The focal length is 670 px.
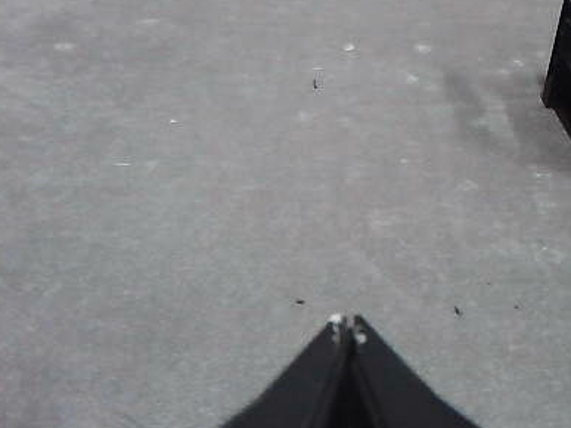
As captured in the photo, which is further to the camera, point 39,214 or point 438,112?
point 438,112

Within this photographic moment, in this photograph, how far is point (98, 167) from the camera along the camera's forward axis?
0.416 meters

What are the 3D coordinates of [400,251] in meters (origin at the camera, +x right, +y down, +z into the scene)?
(0.059, 0.020, 0.343)

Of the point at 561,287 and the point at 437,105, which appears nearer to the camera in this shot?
the point at 561,287

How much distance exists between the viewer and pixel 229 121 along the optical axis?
0.463 metres

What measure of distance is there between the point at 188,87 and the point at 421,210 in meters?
0.222

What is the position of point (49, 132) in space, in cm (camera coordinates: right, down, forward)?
(-15.3, -5.4, 45.4)

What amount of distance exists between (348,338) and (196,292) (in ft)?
0.693

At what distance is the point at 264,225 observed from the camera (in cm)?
36.5

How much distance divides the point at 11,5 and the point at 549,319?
58.5cm

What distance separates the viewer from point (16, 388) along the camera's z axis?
0.280 meters

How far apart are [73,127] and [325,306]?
9.34 inches

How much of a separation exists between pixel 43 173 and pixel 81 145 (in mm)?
36

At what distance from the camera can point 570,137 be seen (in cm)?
43.8

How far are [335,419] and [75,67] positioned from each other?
48.5 centimetres

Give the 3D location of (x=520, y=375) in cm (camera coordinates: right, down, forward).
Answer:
(9.8, 6.8, 27.4)

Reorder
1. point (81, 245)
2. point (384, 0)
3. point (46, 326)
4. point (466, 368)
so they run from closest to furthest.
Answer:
point (466, 368) < point (46, 326) < point (81, 245) < point (384, 0)

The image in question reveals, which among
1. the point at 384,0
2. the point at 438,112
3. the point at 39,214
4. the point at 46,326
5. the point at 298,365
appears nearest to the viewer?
the point at 298,365

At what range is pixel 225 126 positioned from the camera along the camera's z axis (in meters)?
0.457

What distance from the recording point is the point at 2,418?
0.882 feet

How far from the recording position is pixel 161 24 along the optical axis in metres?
0.620

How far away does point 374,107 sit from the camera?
0.481 meters

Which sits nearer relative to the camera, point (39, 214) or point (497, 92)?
point (39, 214)
